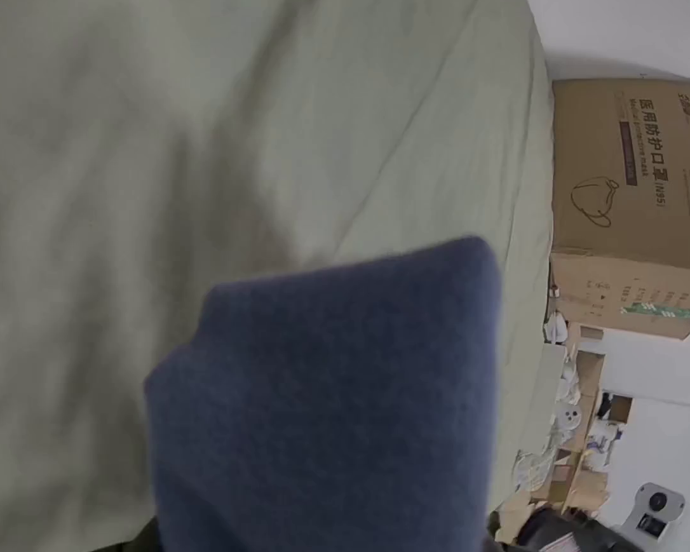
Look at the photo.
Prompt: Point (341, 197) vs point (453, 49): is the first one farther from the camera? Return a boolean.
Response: False

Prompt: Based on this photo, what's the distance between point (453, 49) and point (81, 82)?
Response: Approx. 27.9 cm.

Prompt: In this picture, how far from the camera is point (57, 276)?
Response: Approx. 7.1 cm.

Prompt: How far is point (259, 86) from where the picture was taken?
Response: Approx. 11.6 cm.

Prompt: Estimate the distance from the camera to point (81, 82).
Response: Approx. 7.0 cm.

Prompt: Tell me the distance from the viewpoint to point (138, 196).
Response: Approx. 8.8 cm.

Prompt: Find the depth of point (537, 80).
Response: Approx. 63.8 cm.

